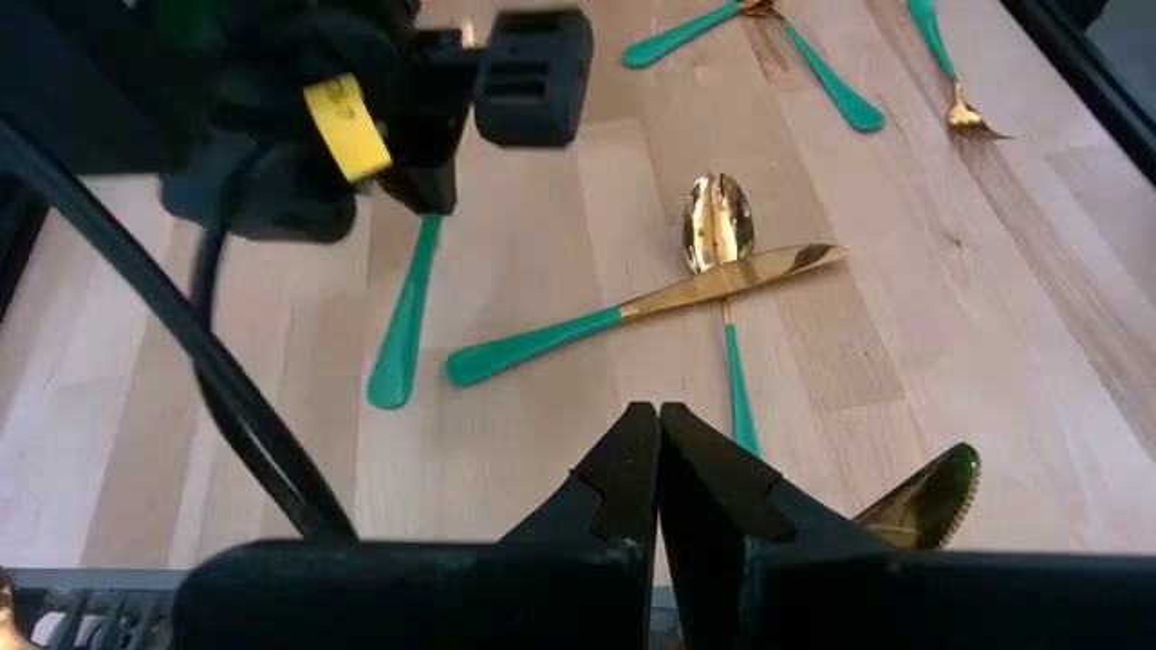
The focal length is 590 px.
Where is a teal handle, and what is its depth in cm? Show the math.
Pixel: (492, 358)
Endpoints: (447, 373), (621, 316)
Apparent size = √((621 - 447)² + (373 - 316)²) = 183 px
Actual size ≈ 10.1 cm
Depth = focal length × actual size / apparent size = 590 × 10.1 / 183 = 32.6 cm
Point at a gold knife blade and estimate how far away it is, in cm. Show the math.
Pixel: (768, 268)
Endpoints: (619, 313), (837, 245)
Apparent size = √((837 - 619)² + (313 - 245)²) = 228 px
Actual size ≈ 13.1 cm
Depth = focal length × actual size / apparent size = 590 × 13.1 / 228 = 33.9 cm
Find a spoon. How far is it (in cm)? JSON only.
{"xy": [716, 215], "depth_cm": 32.8}
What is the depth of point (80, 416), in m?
0.34
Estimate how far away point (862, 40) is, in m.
0.42
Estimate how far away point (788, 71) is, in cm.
41.2
